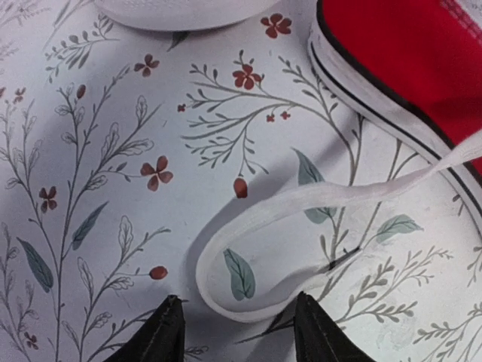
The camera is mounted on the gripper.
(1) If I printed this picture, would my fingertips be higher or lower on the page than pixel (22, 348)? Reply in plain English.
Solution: In the picture, the fingertips appear higher than pixel (22, 348).
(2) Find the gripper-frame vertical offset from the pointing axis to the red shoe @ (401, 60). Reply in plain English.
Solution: For the arm to point straight at the red shoe @ (401, 60), its up/down shift in the gripper's frame is 0.093 metres up.
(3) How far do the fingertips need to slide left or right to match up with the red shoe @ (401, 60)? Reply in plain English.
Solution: The left/right displacement of the red shoe @ (401, 60) relative to the tool tip is 0.053 metres right.
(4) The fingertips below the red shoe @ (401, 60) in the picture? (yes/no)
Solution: Yes.
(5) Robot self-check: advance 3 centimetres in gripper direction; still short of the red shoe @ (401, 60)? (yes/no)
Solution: No
